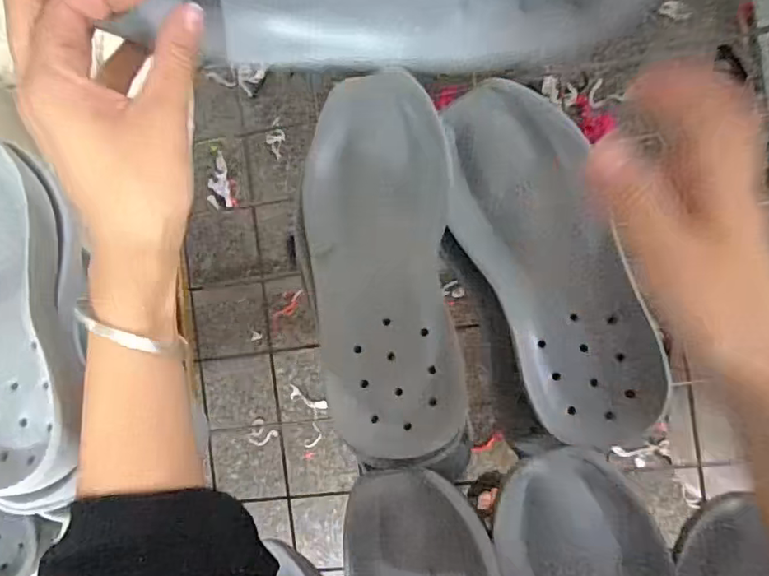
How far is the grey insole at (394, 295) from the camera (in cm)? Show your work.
Edges: (364, 76), (396, 467)
True size ≈ 28.2 cm
Size in pixels = sqrt((396 - 364)^2 + (467 - 76)^2) = 392 px
Focal length ≈ 570 px
Depth = focal length * true size / size in pixels = 570 * 28.2 / 392 = 41.0 cm
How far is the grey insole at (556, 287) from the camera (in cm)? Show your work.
Edges: (481, 83), (617, 448)
True size ≈ 28.5 cm
Size in pixels = sqrt((617 - 481)^2 + (448 - 83)^2) = 390 px
Depth = focal length * true size / size in pixels = 570 * 28.5 / 390 = 41.7 cm
